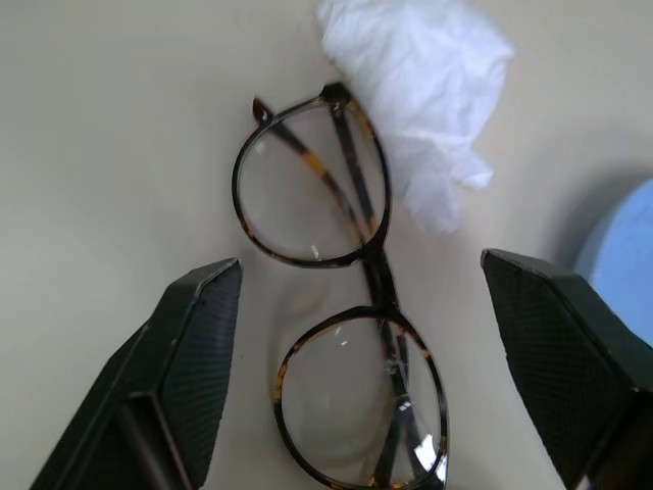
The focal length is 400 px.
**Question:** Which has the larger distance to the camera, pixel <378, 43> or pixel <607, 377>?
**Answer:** pixel <378, 43>

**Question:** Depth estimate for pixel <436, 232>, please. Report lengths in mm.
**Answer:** 131

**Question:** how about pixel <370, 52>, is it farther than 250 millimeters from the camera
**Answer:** No.

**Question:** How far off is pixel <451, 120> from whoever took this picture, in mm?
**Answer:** 140

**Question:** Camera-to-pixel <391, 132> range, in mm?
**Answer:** 131

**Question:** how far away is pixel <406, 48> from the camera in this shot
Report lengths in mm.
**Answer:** 137

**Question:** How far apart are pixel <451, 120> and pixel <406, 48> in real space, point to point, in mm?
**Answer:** 29

